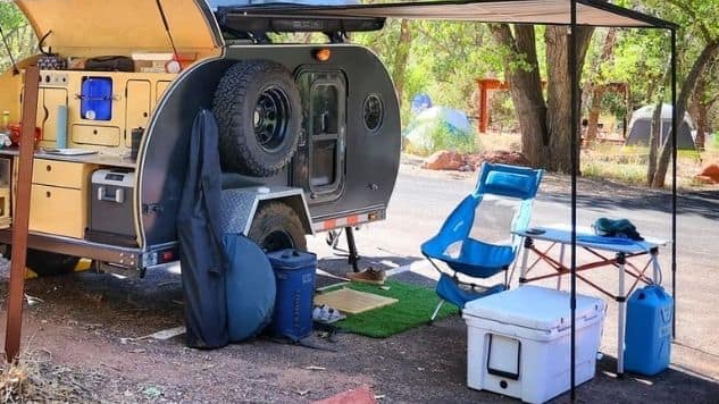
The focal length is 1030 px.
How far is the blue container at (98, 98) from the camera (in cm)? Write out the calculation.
Edge pixels: (96, 76), (96, 120)
Physical size parallel to the image plane ≈ 32.8 cm
Size in pixels = 120 - 76 = 44 px
Distance = focal length × physical size / size in pixels = 1030 × 32.8 / 44 = 767.8 cm
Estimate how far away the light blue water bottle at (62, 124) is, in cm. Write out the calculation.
Edge pixels: (62, 104), (61, 149)
Physical size parallel to the image plane ≈ 33.8 cm
Size in pixels = √((62 - 61)² + (149 - 104)²) = 45 px
Distance = focal length × physical size / size in pixels = 1030 × 33.8 / 45 = 773.6 cm
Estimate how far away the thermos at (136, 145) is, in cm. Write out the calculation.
Edge pixels: (139, 126), (131, 159)
Physical size parallel to the image plane ≈ 23.4 cm
Size in pixels = √((139 - 131)² + (159 - 126)²) = 34 px
Distance = focal length × physical size / size in pixels = 1030 × 23.4 / 34 = 708.9 cm
